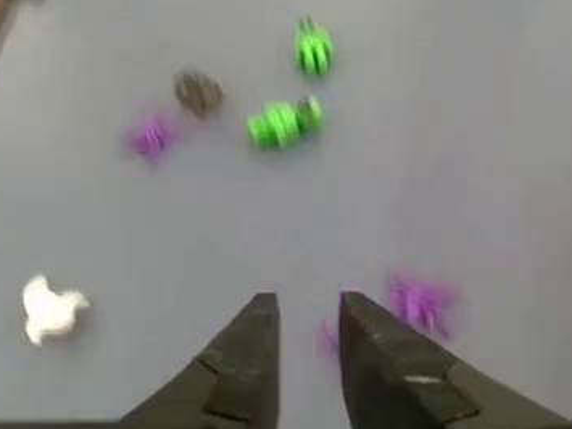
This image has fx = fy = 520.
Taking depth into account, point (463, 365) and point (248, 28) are 11 in apart.
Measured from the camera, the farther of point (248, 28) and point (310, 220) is point (248, 28).
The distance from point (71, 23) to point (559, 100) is 11 in.
